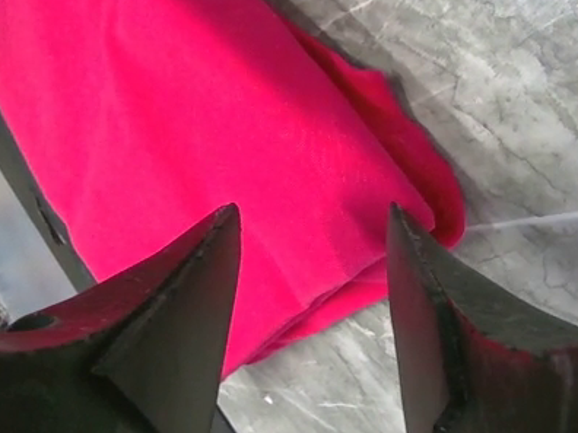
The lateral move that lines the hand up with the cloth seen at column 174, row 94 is 0.049 meters left.
